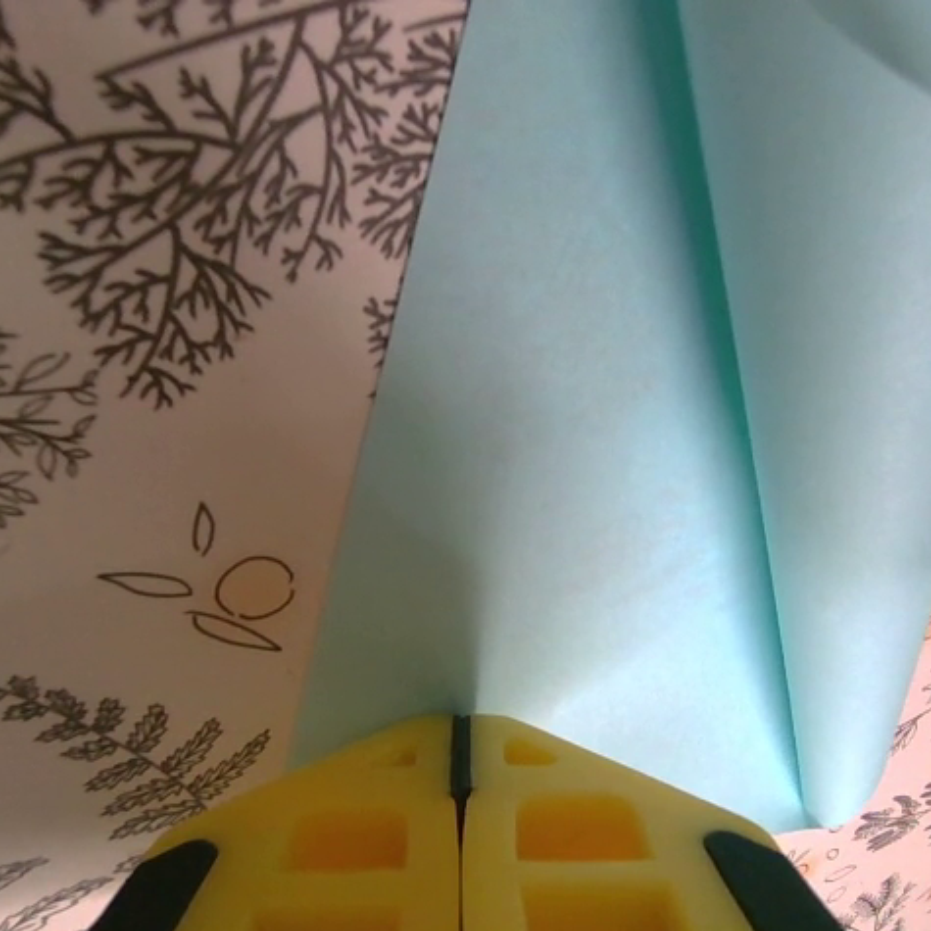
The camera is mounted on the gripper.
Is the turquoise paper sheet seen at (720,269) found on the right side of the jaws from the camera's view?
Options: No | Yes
Yes
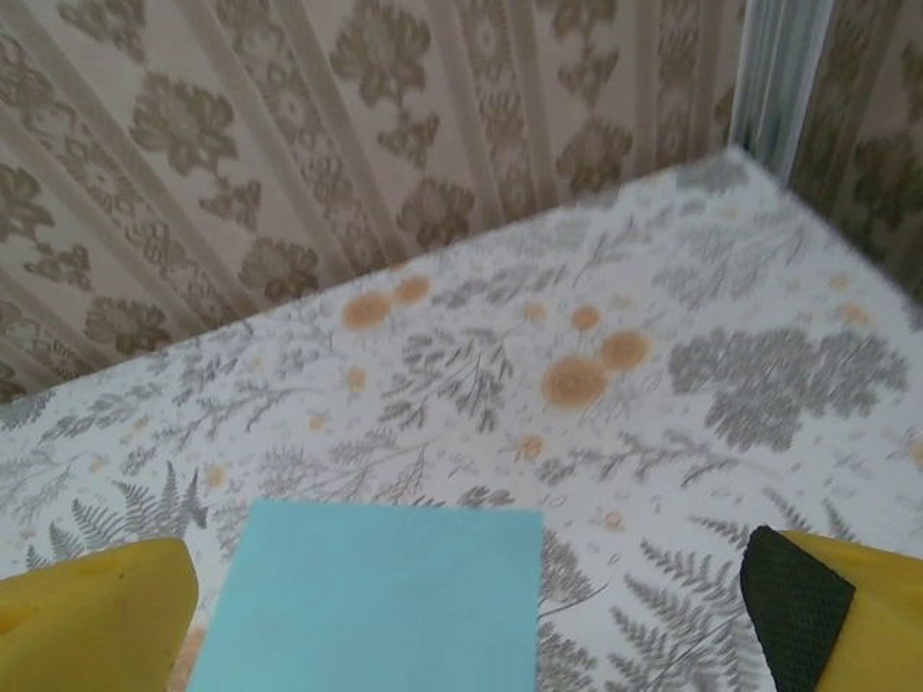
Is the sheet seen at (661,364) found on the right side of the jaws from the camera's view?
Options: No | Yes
Yes
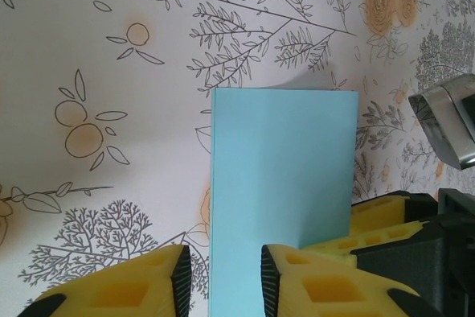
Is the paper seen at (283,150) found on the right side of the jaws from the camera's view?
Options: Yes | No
Yes
